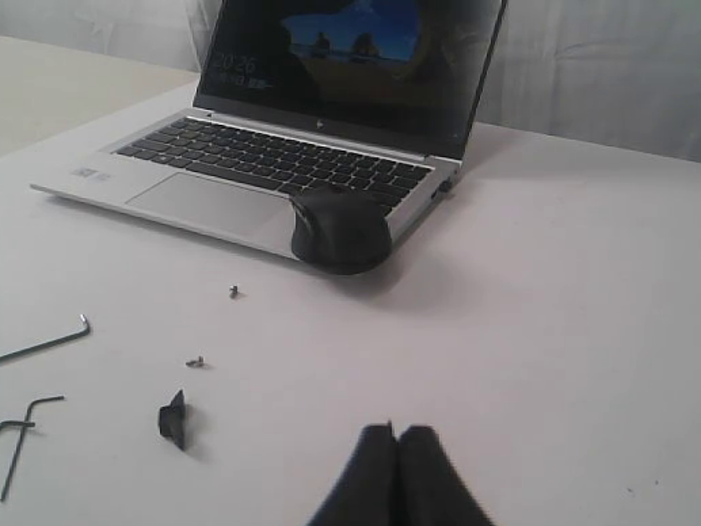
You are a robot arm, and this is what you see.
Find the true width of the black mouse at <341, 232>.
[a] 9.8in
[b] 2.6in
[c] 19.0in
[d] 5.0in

[b]

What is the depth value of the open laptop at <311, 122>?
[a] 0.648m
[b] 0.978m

[a]

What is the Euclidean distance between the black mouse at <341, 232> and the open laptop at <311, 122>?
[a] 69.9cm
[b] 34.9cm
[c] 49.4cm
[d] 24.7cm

[d]

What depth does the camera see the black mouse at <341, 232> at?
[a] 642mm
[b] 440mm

[b]

